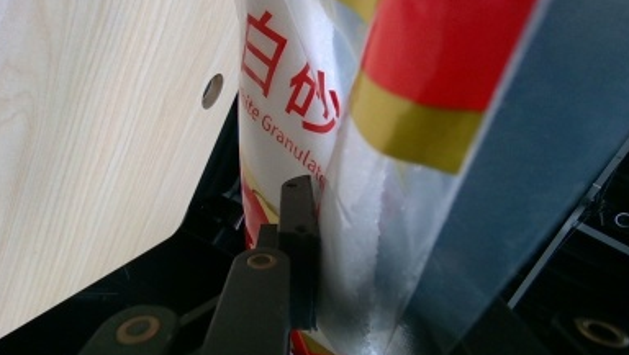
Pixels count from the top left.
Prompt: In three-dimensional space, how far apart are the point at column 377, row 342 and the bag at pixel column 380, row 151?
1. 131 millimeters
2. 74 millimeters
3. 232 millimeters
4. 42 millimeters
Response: 4. 42 millimeters

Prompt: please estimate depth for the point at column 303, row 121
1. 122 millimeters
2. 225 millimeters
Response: 1. 122 millimeters

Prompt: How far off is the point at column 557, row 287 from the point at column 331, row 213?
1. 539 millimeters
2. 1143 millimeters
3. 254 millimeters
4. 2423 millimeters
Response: 4. 2423 millimeters

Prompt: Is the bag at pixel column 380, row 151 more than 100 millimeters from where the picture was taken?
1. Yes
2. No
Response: 2. No

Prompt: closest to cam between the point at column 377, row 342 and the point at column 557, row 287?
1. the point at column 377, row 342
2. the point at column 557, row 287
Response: 1. the point at column 377, row 342

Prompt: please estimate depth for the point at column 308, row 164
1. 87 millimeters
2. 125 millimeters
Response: 2. 125 millimeters

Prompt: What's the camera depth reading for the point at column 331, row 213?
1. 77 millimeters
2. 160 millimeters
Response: 1. 77 millimeters

